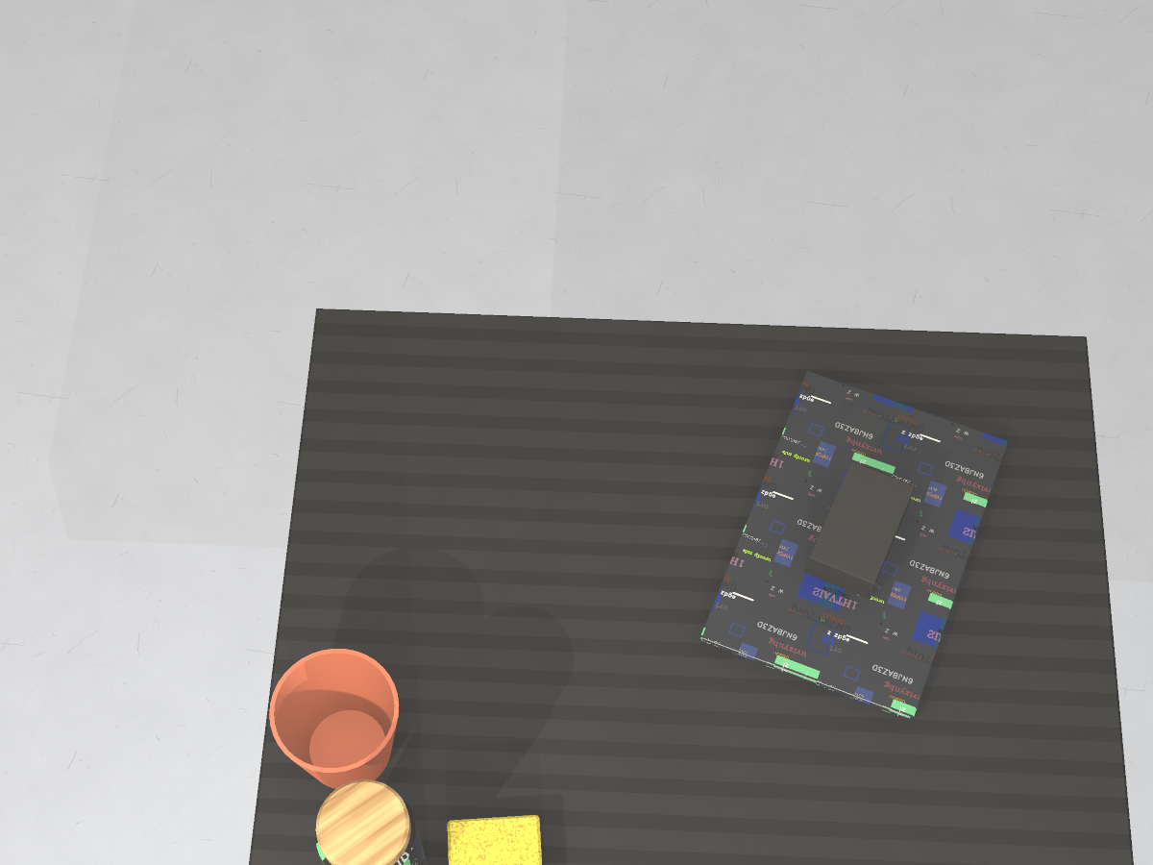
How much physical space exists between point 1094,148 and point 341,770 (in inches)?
59.18

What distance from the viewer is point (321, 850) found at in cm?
114.3

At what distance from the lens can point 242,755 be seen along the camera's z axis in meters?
2.001

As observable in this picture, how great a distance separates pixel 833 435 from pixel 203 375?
3.367 feet

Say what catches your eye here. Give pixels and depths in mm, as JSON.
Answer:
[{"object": "cup", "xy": [335, 716], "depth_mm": 1305}, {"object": "box", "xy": [859, 530], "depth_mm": 1330}]

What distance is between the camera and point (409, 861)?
3.784ft

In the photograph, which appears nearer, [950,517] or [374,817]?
[374,817]

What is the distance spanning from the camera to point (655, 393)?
142.3 centimetres

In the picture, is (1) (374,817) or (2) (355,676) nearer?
(1) (374,817)

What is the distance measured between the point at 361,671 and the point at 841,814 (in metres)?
0.338

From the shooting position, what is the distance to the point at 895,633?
1326 mm

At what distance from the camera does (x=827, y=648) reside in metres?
1.322

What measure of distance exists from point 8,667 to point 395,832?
1.047 meters

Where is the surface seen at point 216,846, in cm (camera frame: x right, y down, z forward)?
(-37.3, 42.9, 195.8)

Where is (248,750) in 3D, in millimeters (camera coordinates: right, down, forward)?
(-348, 337, 2004)

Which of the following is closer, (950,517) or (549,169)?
(950,517)

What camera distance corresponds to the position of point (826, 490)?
1376 millimetres

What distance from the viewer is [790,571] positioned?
1.348m
